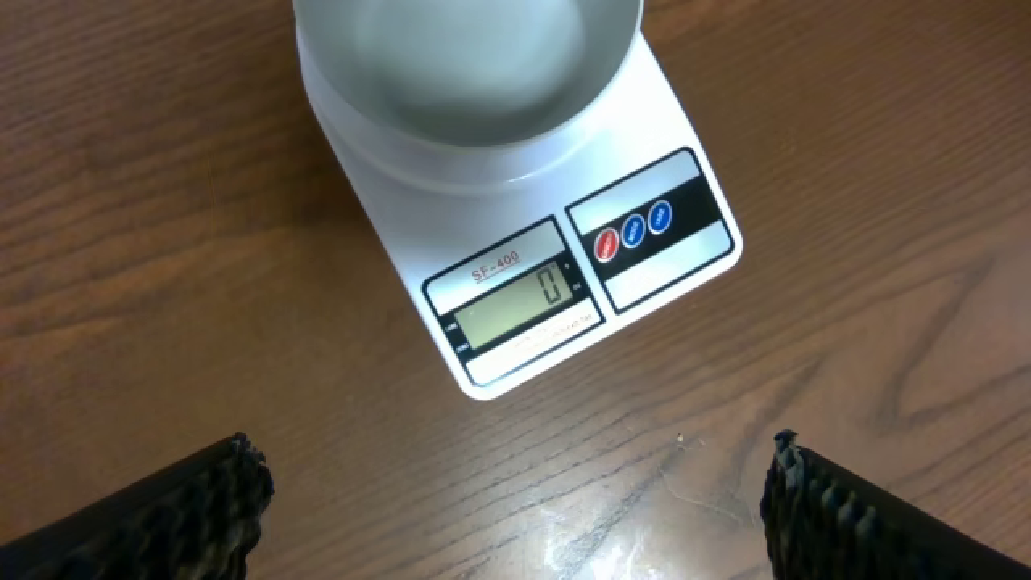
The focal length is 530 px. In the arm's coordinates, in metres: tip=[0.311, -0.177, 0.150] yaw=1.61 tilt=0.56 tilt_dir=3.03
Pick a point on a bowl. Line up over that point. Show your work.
Bowl: at (469, 73)
Where the gripper would land: (487, 394)
Gap right in the picture ≈ -0.011 m
Gap up in the picture ≈ 0.136 m
Picture right, in the arm's axes = (cos(yaw), sin(yaw)) = (cos(1.61), sin(1.61)) = (-0.039, 0.999)
Picture up, in the arm's axes = (-sin(yaw), cos(yaw)) = (-0.999, -0.039)
Move = gap right · picture right + gap up · picture up = -0.011 · (-0.039, 0.999) + 0.136 · (-0.999, -0.039) = (-0.135, -0.016) m
Target = tip + move = (0.311, -0.177) + (-0.135, -0.016) = (0.176, -0.193) m
Length of the move = √((-0.135)² + (-0.016)²) = 0.136 m
Lined up before moving (within 0.02 m)? 0.136 ≥ 0.02, so no
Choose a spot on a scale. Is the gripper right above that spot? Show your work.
Scale: at (532, 306)
Where the gripper would land: (487, 394)
Gap right in the picture ≈ 0.020 m
Gap up in the picture ≈ 0.039 m
Picture right, in the arm's axes = (cos(yaw), sin(yaw)) = (cos(1.61), sin(1.61)) = (-0.039, 0.999)
Picture up, in the arm's axes = (-sin(yaw), cos(yaw)) = (-0.999, -0.039)
Move = gap right · picture right + gap up · picture up = 0.020 · (-0.039, 0.999) + 0.039 · (-0.999, -0.039) = (-0.040, 0.018) m
Target = tip + move = (0.311, -0.177) + (-0.040, 0.018) = (0.271, -0.159) m
Length of the move = √((-0.040)² + 0.018²) = 0.044 m
Lined up (within 0.02 m)? 0.044 ≥ 0.02, so no
